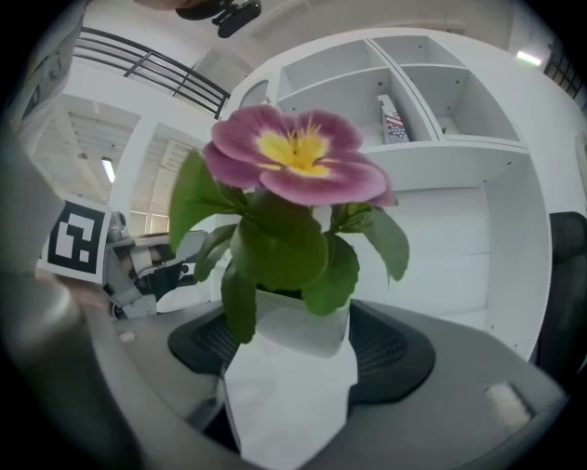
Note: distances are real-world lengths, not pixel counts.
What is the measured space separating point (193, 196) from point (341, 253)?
68 mm

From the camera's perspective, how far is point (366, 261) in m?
0.473

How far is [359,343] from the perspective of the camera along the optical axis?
0.225 ft

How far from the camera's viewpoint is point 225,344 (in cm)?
6.4

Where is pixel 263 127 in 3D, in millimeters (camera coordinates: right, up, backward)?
(-13, 45, -50)

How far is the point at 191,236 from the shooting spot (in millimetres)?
156

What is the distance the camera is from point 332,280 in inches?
2.39

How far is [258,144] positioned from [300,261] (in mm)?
51

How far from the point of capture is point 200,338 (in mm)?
47

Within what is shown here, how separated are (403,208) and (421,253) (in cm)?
16.4

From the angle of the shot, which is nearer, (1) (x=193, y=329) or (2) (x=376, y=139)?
(1) (x=193, y=329)

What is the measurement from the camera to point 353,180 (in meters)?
0.050

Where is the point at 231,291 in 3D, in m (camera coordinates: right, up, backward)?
(-0.030, -0.027, -0.062)

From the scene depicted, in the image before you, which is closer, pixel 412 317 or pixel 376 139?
pixel 412 317

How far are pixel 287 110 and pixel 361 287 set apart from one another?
2.374ft

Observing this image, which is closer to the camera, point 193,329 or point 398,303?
point 193,329

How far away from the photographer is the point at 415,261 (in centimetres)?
37.7

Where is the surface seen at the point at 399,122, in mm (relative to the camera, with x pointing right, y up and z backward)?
(277, 295, -251)

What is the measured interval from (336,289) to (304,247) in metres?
0.026

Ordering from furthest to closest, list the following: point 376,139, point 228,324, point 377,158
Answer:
1. point 376,139
2. point 377,158
3. point 228,324

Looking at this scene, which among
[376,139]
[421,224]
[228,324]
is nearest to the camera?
[228,324]

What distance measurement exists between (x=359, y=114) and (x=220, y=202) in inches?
25.10

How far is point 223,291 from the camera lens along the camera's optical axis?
63mm
